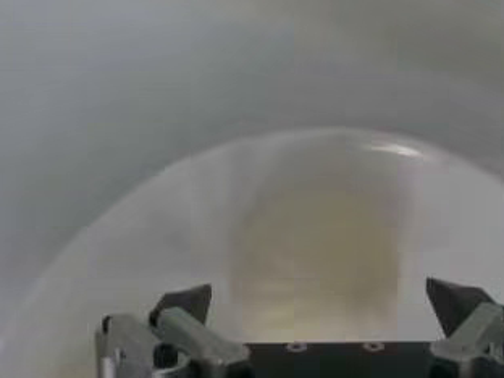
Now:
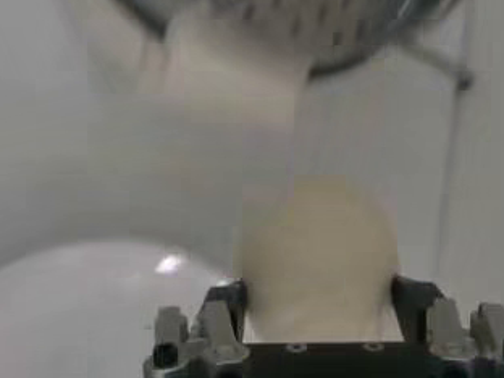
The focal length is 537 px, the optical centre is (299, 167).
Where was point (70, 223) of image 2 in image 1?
[256, 110]
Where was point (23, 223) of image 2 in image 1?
[183, 110]
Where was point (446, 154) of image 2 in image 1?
out of view
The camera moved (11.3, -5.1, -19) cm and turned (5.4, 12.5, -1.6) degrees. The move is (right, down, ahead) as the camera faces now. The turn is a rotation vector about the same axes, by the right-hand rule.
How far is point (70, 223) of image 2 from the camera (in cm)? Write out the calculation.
Match in image 1: (256, 110)
Lens distortion: small
Without the rotation = (256, 110) rotated by (-5.4, -12.5, 1.6) degrees = (136, 157)
Parallax in x = 136 - 70 = 66 px
Pixels from centre = 136 - 299 = -163 px
Depth = (focal length · move right - pixels from centre · move ahead) / parallax = (537 · 11.3 - (-163) · (-19)) / 66 = (6068.1 - 3097) / 66 = 2971.1 / 66 = 45.0 cm
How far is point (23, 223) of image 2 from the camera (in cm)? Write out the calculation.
Match in image 1: (183, 110)
Lens distortion: small
Without the rotation = (183, 110) rotated by (-5.4, -12.5, 1.6) degrees = (54, 154)
Parallax in y = 154 - 223 = -69 px
Pixels from centre = 154 - 167 = -13 px
Depth = (focal length · move down - pixels from centre · move ahead) / parallax = (537 · (-5.1) - (-13) · (-19)) / (-69) = (-2738.7 - 247) / (-69) = -2985.7 / (-69) = 43.3 cm
